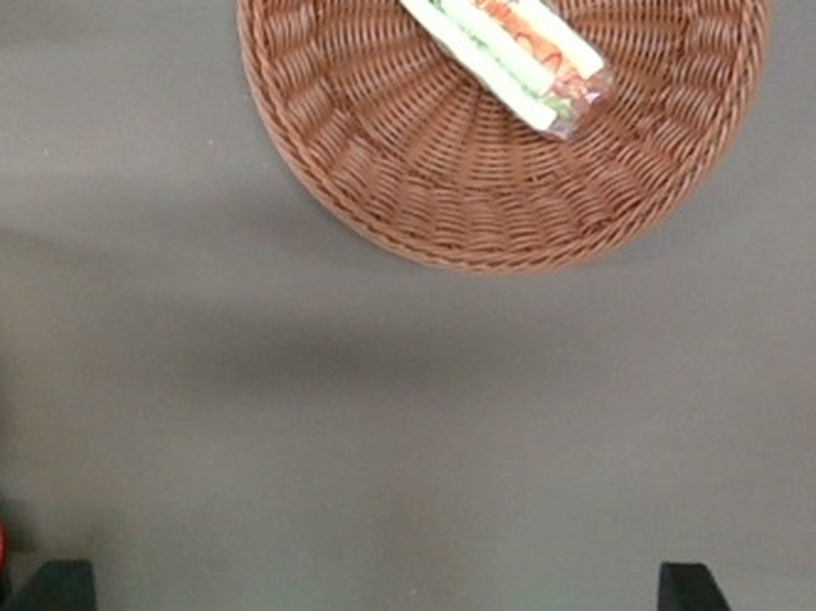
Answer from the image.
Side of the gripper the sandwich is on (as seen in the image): right
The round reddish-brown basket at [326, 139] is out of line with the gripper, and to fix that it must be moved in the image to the right.
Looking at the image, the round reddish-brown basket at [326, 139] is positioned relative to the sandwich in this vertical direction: down.
